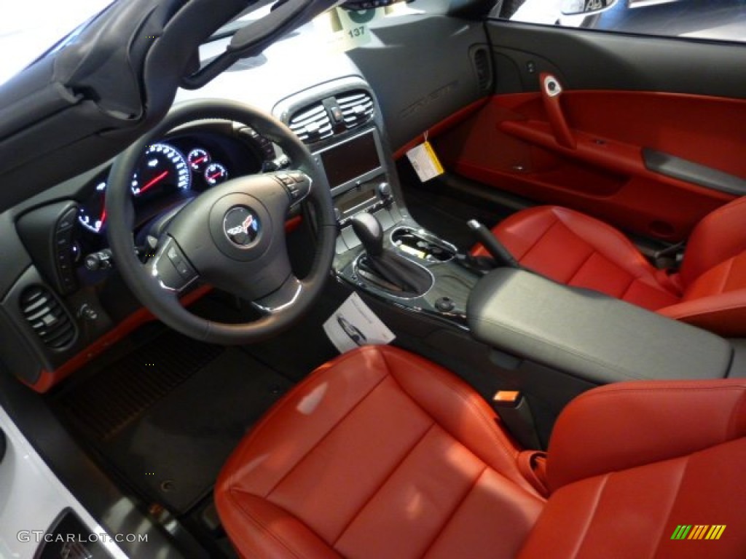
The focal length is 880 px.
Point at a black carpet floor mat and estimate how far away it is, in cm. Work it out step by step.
Pixel: (173, 415)
Edge pixels: (86, 439), (287, 379)
Apparent size = √((287 - 86)² + (439 - 379)²) = 210 px
True size ≈ 43.0 cm
Depth = focal length × true size / apparent size = 880 × 43.0 / 210 = 180.2 cm
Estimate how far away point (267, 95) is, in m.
1.653
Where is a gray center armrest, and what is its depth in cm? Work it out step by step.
Pixel: (589, 331)
Edge pixels: (468, 302), (728, 367)
Apparent size = √((728 - 468)² + (367 - 302)²) = 268 px
True size ≈ 43.0 cm
Depth = focal length × true size / apparent size = 880 × 43.0 / 268 = 141.2 cm
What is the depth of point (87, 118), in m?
1.110
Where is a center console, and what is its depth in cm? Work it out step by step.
Pixel: (377, 198)
Edge pixels: (312, 89), (458, 326)
Apparent size = √((458 - 312)² + (326 - 89)²) = 278 px
True size ≈ 54.5 cm
Depth = focal length × true size / apparent size = 880 × 54.5 / 278 = 172.5 cm
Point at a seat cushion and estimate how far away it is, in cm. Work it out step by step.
Pixel: (583, 255)
Edge pixels: (501, 222), (679, 295)
Apparent size = √((679 - 501)² + (295 - 222)²) = 192 px
True size ≈ 39.1 cm
Depth = focal length × true size / apparent size = 880 × 39.1 / 192 = 179.2 cm
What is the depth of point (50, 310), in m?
1.403
